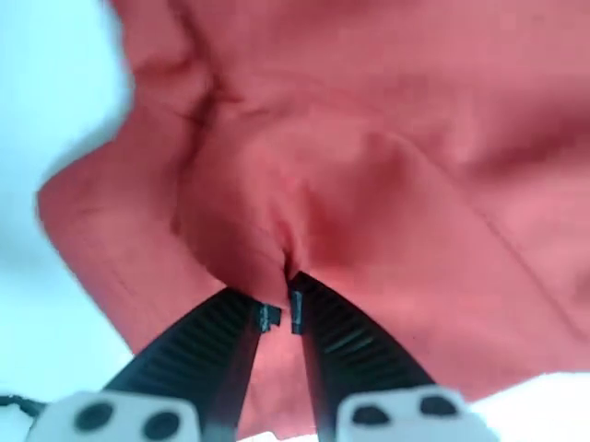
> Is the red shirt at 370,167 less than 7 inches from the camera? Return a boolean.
true
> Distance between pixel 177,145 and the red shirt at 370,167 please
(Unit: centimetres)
5.9 centimetres
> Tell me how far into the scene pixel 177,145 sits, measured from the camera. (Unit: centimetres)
12.3 centimetres
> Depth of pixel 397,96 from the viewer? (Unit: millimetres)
124 millimetres
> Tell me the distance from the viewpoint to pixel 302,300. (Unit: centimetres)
11.9 centimetres
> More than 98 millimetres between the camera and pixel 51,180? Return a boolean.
true
